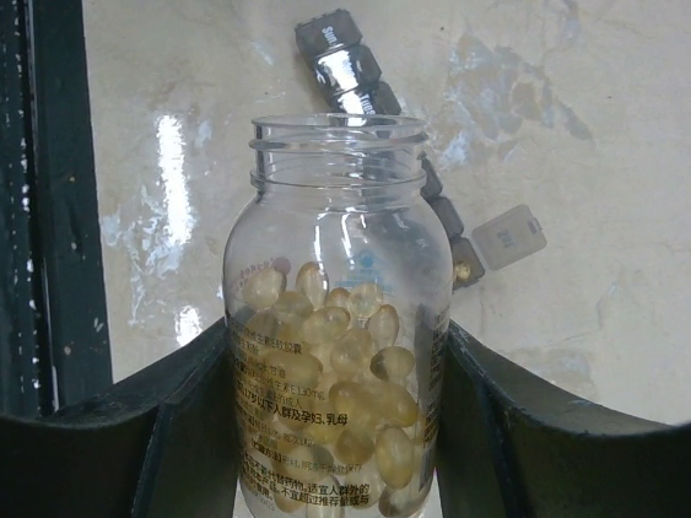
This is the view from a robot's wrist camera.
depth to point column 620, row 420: 0.067 metres
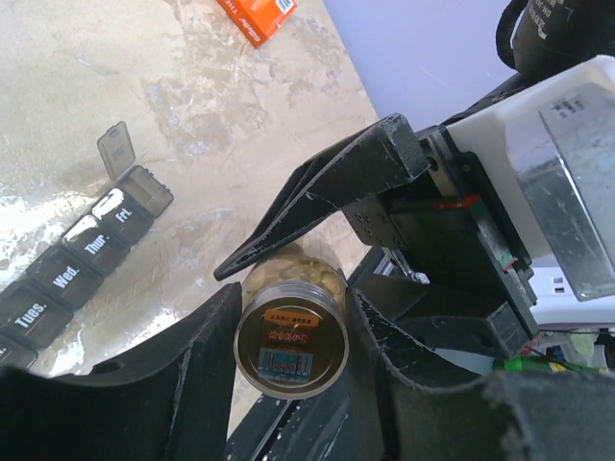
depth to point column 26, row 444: 0.030 metres
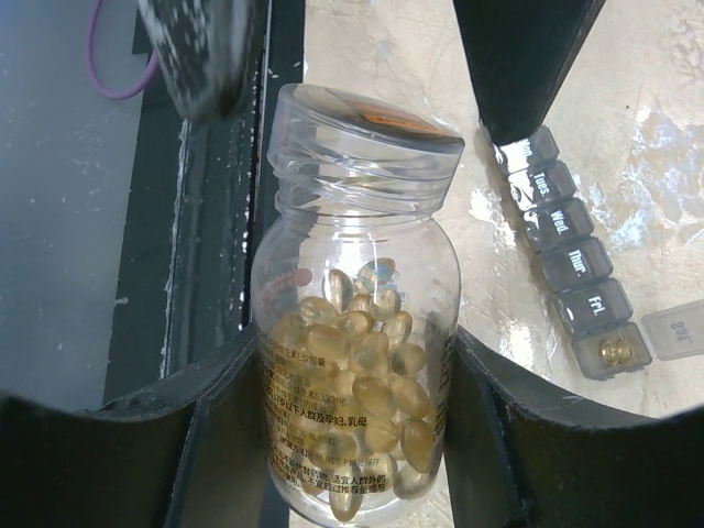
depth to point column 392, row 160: 0.080 metres
